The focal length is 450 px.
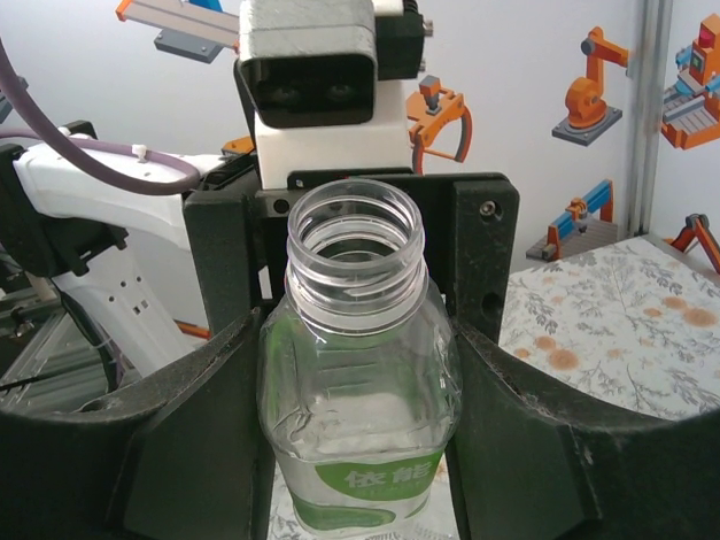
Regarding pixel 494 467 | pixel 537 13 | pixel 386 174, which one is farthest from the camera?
pixel 537 13

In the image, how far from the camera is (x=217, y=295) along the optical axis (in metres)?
0.159

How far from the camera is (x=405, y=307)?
0.112 meters

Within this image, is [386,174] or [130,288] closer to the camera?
[386,174]

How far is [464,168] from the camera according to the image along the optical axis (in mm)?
780

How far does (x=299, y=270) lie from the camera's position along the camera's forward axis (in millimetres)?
110

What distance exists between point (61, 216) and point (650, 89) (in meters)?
0.848

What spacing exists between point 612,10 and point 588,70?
3.41 inches

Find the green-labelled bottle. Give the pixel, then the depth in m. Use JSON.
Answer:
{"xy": [358, 373], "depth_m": 0.112}

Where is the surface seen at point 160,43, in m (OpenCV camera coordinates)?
(-0.274, -0.311, 0.614)

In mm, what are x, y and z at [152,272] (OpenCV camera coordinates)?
(-363, 5, 788)

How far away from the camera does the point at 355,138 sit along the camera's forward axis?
16.8 centimetres

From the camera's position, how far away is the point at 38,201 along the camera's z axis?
367 mm

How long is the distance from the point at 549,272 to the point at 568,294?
0.070 metres

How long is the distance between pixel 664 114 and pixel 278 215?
32.44 inches

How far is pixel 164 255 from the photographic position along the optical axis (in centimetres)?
77.5

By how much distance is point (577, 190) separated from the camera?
2.739 feet

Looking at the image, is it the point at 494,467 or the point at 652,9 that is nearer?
the point at 494,467
